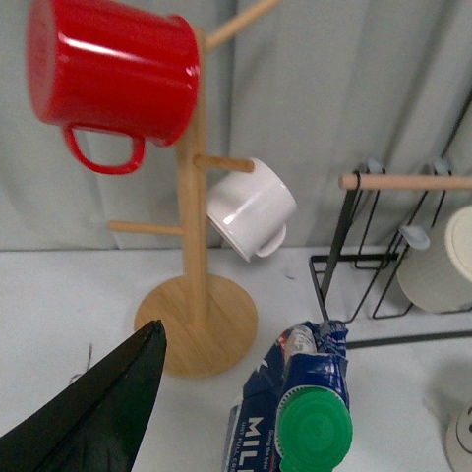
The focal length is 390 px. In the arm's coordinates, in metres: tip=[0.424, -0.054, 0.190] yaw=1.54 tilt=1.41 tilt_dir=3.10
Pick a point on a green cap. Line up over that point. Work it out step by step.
Green cap: pixel (315, 428)
Going straight down, the gripper lands at: (280, 444)
Offset right in the picture ≈ 0.013 m
Offset up in the picture ≈ 0.005 m
Picture right, in the arm's axes = (cos(yaw), sin(yaw)) = (cos(1.54), sin(1.54)) = (0.031, 1.000)
Picture up, in the arm's axes = (-sin(yaw), cos(yaw)) = (-1.000, 0.031)
Move = offset right * picture right + offset up * picture up = 0.013 * (0.031, 1.000) + 0.005 * (-1.000, 0.031) = (-0.005, 0.013) m
Target = tip + move = (0.424, -0.054) + (-0.005, 0.013) = (0.419, -0.041) m
Length of the move = sqrt((-0.005)^2 + 0.013^2) = 0.014 m
Lined up already (within 0.02 m)? 0.014 < 0.02, so yes
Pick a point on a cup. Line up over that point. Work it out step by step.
Cup: pixel (113, 68)
Going straight down, the gripper lands at: (280, 444)
Offset right in the picture ≈ -0.094 m
Offset up in the picture ≈ 0.130 m
Picture right, in the arm's axes = (cos(yaw), sin(yaw)) = (cos(1.54), sin(1.54)) = (0.031, 1.000)
Picture up, in the arm's axes = (-sin(yaw), cos(yaw)) = (-1.000, 0.031)
Move = offset right * picture right + offset up * picture up = -0.094 * (0.031, 1.000) + 0.130 * (-1.000, 0.031) = (-0.133, -0.090) m
Target = tip + move = (0.424, -0.054) + (-0.133, -0.090) = (0.291, -0.144) m
Length of the move = sqrt((-0.133)^2 + (-0.090)^2) = 0.161 m
Lined up already (within 0.02 m)? 0.161 >= 0.02, so no
